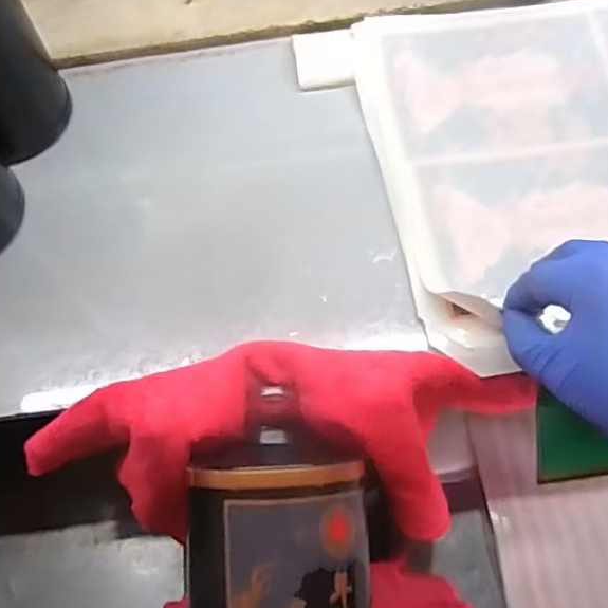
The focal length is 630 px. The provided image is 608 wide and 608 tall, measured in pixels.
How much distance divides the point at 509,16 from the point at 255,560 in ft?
1.18

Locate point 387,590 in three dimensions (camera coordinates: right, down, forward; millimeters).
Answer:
(43, 147, 348)

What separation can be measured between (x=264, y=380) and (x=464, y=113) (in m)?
0.21

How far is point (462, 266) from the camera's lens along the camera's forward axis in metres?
0.34

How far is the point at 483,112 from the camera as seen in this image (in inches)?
15.22

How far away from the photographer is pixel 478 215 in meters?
0.36

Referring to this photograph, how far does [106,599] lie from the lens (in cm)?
39.4

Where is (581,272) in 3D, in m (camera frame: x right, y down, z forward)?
(0.109, -0.014, 0.254)

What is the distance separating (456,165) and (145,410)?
0.22 meters

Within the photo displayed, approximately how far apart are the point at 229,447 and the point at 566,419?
0.15m

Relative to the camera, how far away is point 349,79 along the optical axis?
1.300ft

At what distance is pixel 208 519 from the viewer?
0.27 meters

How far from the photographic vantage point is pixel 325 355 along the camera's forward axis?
301 millimetres

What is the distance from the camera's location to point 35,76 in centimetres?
36.9

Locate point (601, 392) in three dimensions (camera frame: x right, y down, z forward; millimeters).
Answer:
(111, 32, 247)

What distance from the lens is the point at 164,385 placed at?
29.5 centimetres
